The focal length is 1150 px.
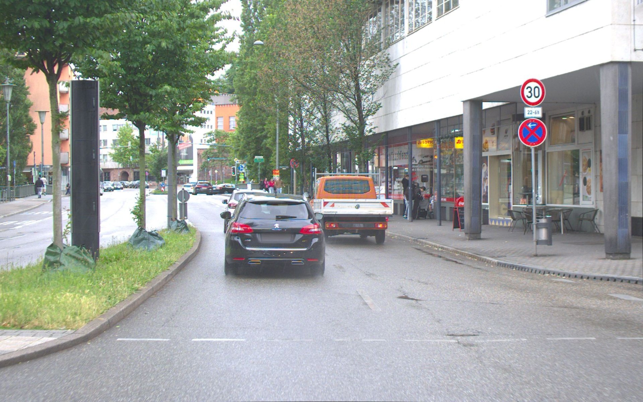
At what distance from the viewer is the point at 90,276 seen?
1622 centimetres

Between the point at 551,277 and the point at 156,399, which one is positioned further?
the point at 551,277

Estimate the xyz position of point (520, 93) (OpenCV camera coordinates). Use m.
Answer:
(5.02, -2.57, 28.67)

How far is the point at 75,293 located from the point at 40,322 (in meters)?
2.22

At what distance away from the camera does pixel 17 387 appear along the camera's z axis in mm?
8920

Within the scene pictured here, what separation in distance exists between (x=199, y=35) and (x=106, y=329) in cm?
1219

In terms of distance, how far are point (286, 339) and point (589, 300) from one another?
619 cm

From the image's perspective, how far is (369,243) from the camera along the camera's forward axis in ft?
102

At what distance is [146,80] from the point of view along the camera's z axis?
927 inches

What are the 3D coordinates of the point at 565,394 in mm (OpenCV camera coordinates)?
(1839, 1463, 8562)

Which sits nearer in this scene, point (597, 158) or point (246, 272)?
point (246, 272)

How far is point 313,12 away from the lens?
181 ft

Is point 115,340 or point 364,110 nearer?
point 115,340

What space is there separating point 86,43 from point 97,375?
8.35 metres

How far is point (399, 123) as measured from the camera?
1911 inches

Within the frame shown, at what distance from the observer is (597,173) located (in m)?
33.6

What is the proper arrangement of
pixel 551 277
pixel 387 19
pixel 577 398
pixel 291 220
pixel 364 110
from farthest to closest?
pixel 364 110 → pixel 387 19 → pixel 551 277 → pixel 291 220 → pixel 577 398

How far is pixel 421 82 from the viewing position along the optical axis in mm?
44701

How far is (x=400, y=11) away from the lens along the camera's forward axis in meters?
48.5

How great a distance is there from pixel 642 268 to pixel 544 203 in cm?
1601

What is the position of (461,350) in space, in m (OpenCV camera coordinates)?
(1.40, 1.50, 11.30)

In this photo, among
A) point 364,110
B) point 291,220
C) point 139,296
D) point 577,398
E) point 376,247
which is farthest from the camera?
point 364,110

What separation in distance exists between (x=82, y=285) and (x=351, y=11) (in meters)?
32.9
